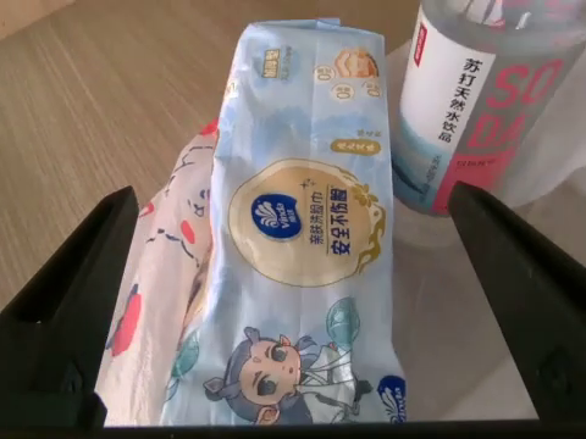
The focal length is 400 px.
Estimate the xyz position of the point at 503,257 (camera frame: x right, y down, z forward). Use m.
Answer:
(0.050, 0.009, 0.099)

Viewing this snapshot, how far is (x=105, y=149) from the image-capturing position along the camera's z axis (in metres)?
0.322

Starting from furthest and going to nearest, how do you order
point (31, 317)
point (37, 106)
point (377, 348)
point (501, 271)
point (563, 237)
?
1. point (37, 106)
2. point (563, 237)
3. point (377, 348)
4. point (501, 271)
5. point (31, 317)

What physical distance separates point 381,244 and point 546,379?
0.076m

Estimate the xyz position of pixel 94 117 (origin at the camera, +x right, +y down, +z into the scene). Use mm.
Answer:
(-177, -91, 341)

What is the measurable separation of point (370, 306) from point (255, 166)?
0.071 m

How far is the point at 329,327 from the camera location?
140 millimetres

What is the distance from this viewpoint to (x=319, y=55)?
196 mm

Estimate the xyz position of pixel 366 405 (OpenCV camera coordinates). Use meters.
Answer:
(0.024, 0.060, 0.131)

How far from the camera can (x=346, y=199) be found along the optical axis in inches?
6.40

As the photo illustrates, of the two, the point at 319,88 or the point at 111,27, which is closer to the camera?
the point at 319,88

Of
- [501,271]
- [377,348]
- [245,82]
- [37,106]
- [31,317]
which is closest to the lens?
[31,317]

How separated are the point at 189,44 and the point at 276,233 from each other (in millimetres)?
301

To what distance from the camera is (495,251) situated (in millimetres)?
103

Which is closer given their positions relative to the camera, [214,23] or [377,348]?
[377,348]

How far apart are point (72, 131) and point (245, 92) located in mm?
232

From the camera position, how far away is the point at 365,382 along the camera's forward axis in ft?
0.439

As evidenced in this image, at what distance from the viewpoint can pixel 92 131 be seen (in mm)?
334

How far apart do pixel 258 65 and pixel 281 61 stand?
11mm

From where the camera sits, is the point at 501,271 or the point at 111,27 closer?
the point at 501,271

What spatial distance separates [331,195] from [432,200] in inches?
3.12

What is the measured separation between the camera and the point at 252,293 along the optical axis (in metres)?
0.143

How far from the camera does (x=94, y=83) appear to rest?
36.4 cm
